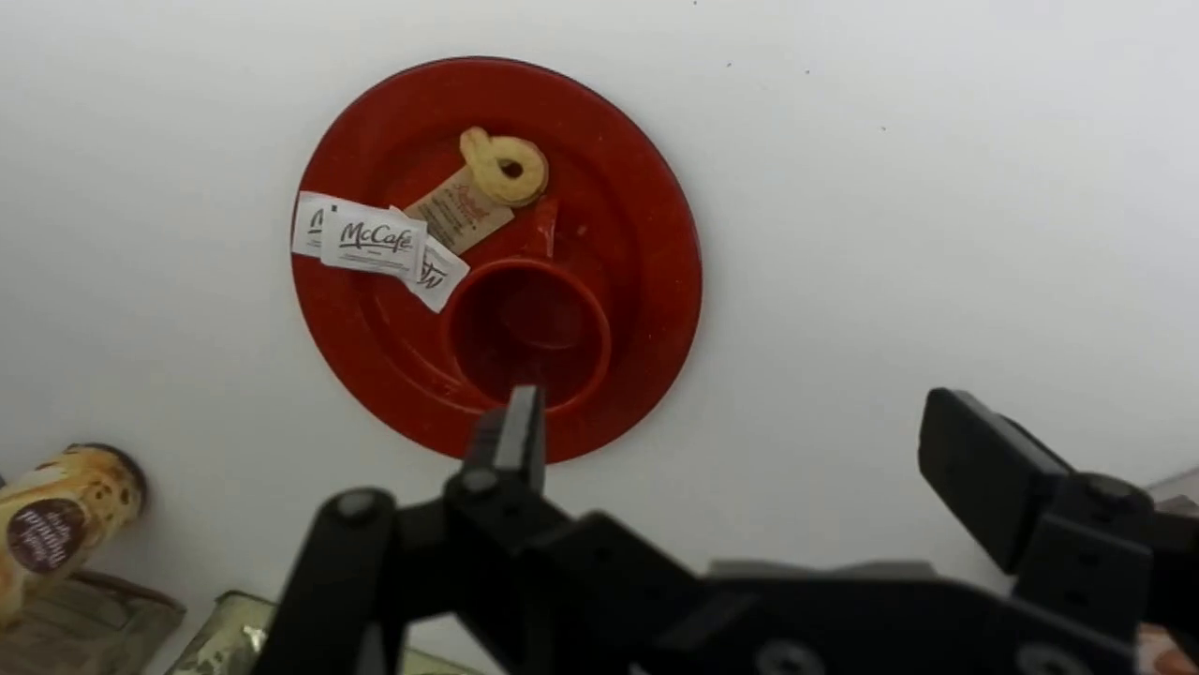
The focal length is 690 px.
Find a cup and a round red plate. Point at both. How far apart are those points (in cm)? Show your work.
Cup: pixel (526, 331), depth ≈ 45.3 cm
Round red plate: pixel (385, 156), depth ≈ 41.5 cm
Difference across the image ≈ 13.3 cm
Depth difference = 45.3 - 41.5 = 3.8 cm
Straight-line distance = √(difference across the image² + depth difference²) = √(13.3² + 3.8²) = 13.8 cm
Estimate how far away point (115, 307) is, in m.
0.496
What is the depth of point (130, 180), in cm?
45.8
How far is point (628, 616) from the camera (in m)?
0.081
